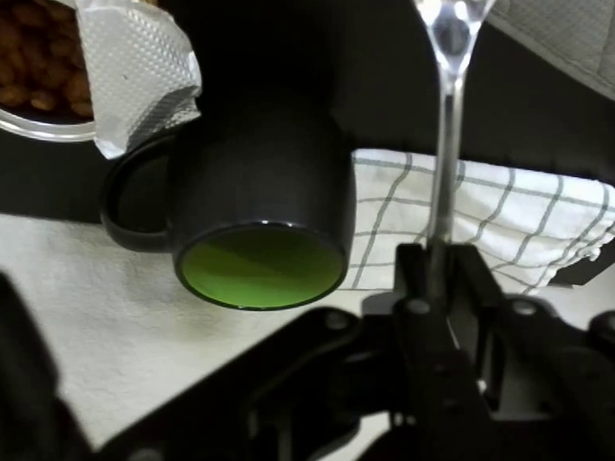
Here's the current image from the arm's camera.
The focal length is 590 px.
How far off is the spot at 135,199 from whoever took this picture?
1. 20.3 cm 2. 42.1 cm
2
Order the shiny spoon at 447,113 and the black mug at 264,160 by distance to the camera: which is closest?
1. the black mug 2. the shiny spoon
2
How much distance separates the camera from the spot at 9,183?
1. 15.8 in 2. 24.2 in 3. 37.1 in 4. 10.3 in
1
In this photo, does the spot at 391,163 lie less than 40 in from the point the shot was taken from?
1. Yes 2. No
1
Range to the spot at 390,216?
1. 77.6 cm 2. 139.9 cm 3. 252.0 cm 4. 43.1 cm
4
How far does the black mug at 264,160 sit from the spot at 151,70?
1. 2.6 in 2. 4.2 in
1
